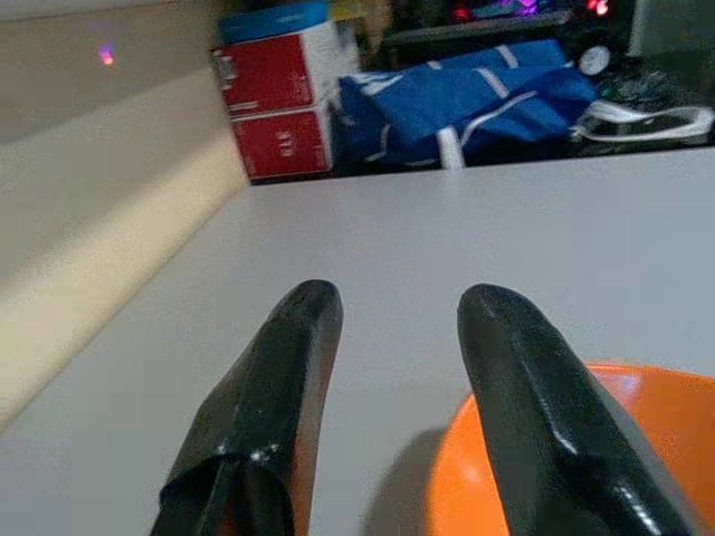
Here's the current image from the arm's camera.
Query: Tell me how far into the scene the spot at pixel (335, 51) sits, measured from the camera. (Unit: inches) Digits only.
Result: 31.2
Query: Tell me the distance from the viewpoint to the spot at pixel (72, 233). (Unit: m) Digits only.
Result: 0.441
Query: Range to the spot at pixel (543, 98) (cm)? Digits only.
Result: 67.0
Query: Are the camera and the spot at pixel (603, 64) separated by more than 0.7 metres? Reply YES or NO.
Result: YES
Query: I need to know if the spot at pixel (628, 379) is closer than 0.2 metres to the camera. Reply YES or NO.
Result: NO
